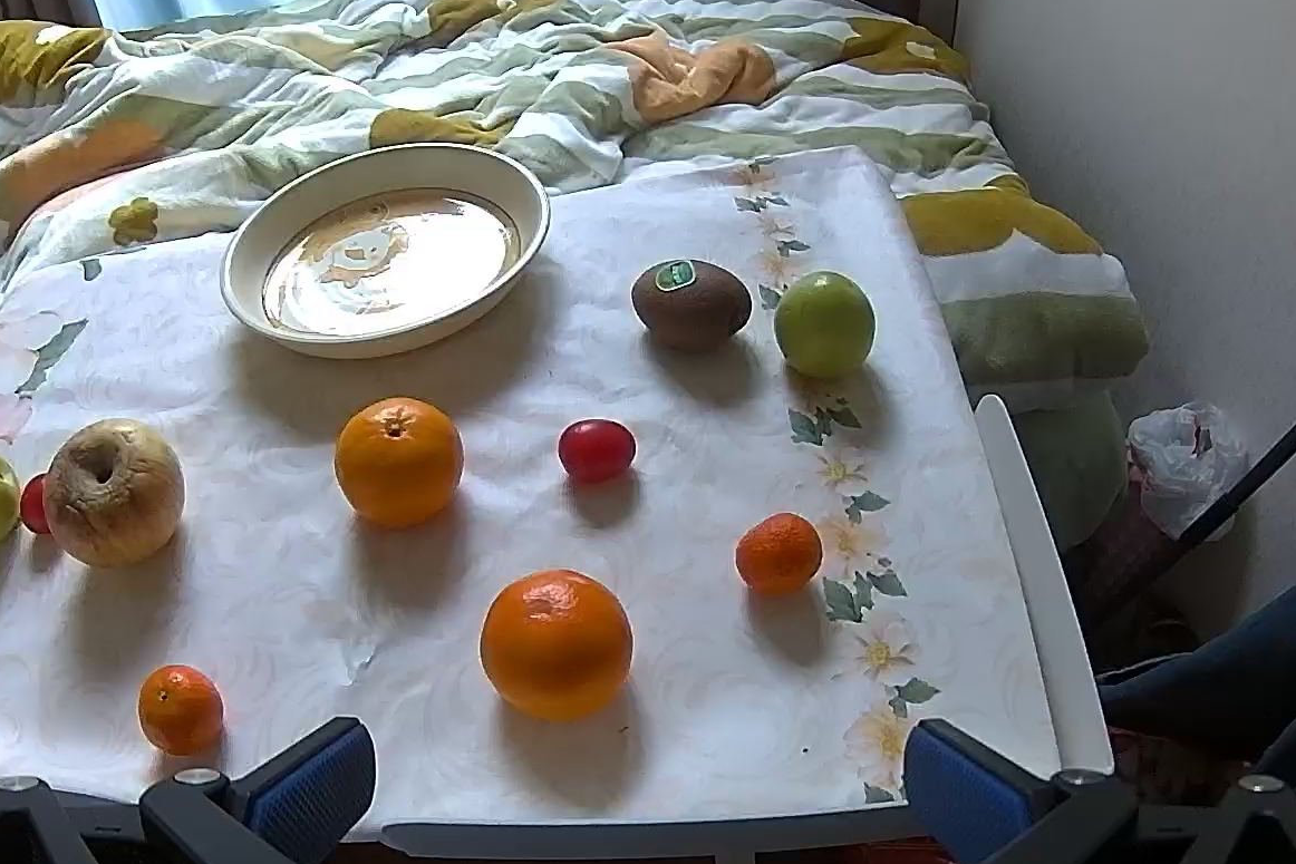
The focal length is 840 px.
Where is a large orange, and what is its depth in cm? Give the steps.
Pixel: (555, 646)
Edge pixels: (523, 577), (591, 713)
Size in the image = √((591 - 523)² + (713 - 577)²) = 152 px
Real size ≈ 5.6 cm
Depth = focal length × real size / size in the image = 840 × 5.6 / 152 = 30.9 cm
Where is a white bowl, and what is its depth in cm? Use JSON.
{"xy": [468, 173], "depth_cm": 49.2}
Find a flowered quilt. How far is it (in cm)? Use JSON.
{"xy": [60, 143], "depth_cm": 80.8}
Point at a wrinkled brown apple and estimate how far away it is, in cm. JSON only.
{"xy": [116, 491], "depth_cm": 31.5}
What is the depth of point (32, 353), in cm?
44.2
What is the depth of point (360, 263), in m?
0.464
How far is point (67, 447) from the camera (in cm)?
31.7
